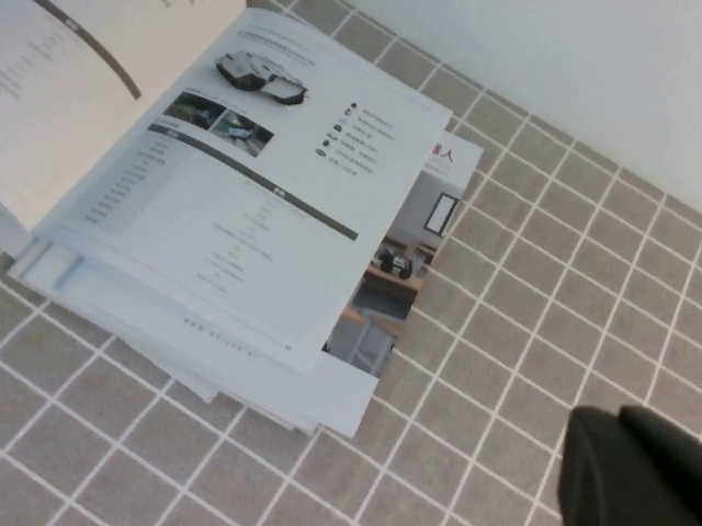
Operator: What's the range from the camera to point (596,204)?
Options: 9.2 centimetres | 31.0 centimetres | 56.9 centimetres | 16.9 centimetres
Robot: 56.9 centimetres
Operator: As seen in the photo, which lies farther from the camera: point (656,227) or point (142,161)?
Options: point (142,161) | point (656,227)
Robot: point (656,227)
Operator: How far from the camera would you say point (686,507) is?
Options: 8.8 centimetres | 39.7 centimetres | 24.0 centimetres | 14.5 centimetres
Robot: 8.8 centimetres
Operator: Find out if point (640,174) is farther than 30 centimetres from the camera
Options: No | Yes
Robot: Yes
